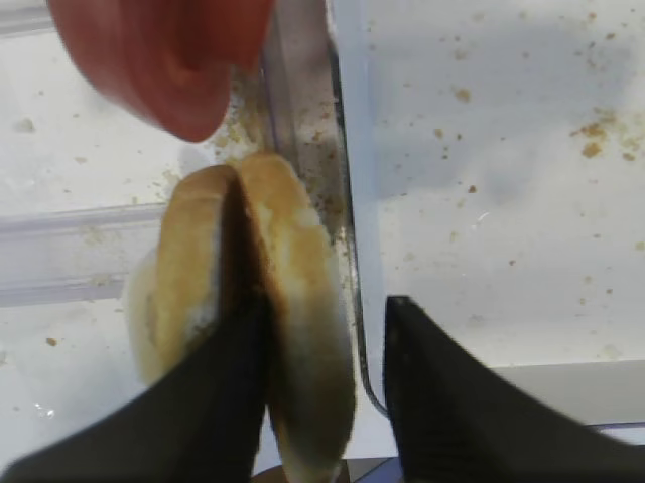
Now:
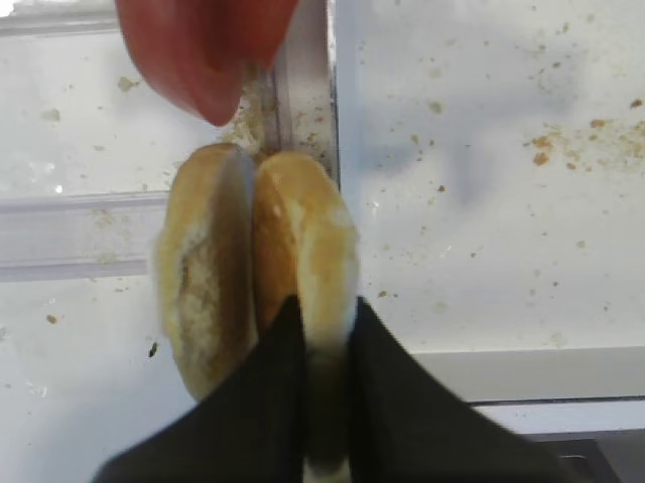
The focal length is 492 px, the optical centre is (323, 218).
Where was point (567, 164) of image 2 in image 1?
[624, 155]
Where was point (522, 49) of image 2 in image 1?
[569, 19]
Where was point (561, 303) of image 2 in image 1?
[615, 312]
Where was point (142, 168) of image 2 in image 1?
[130, 180]
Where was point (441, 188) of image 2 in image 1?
[472, 189]
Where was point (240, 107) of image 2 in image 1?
[232, 106]
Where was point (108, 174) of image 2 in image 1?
[93, 188]
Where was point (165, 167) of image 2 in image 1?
[155, 178]
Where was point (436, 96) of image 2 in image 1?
[463, 82]
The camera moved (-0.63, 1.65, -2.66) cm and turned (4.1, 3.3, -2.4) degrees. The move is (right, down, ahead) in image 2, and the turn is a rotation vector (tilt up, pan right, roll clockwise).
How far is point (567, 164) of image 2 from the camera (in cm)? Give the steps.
Same point in image 1: (624, 155)
Lens distortion: small
Without the rotation = (624, 155) rotated by (-4.1, -3.3, 2.4) degrees = (586, 204)
Disparity in y = 204 − 164 = 40 px
Pixels from centre = 204 − 218 = -14 px
Depth = (focal length × move down − pixels from centre × move ahead) ÷ disparity = (492 × 1.65 − (-14) × (-2.66)) ÷ 40 = (811.8 − 37.24) ÷ 40 = 774.56 ÷ 40 = 19.4 cm
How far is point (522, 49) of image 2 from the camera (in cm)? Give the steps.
Same point in image 1: (569, 19)
Lens distortion: small
Without the rotation = (569, 19) rotated by (-4.1, -3.3, 2.4) degrees = (536, 73)
Disparity in y = 73 − 49 = 24 px
Pixels from centre = 73 − 218 = -145 px
Depth = (focal length × move down − pixels from centre × move ahead) ÷ disparity = (492 × 1.65 − (-145) × (-2.66)) ÷ 24 = (811.8 − 385.7) ÷ 24 = 426.1 ÷ 24 = 17.8 cm
